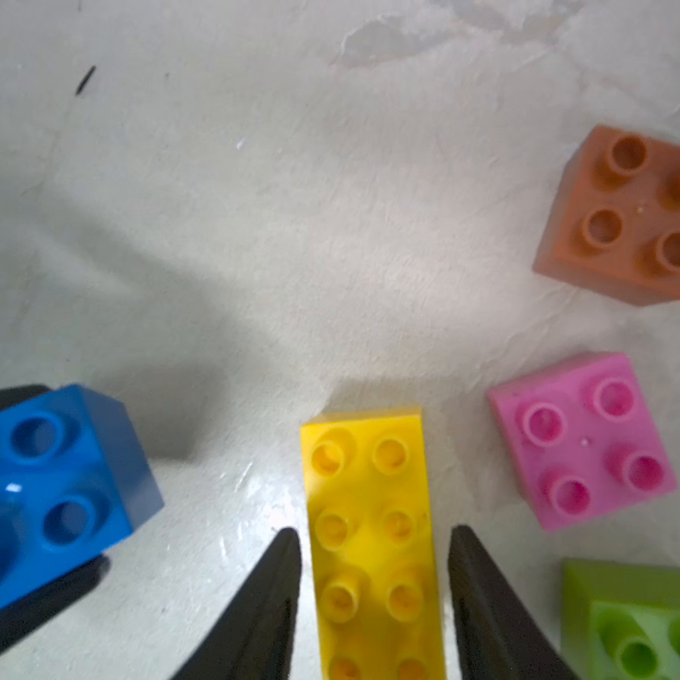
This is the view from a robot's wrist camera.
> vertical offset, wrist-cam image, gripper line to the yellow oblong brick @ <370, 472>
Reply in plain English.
Aligning the fingers with the yellow oblong brick @ <370, 472>, as seen in the wrist camera, takes a vertical move of 0.018 m up.
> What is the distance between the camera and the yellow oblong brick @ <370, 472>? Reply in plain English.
In camera coordinates, the yellow oblong brick @ <370, 472> has a depth of 0.094 m.
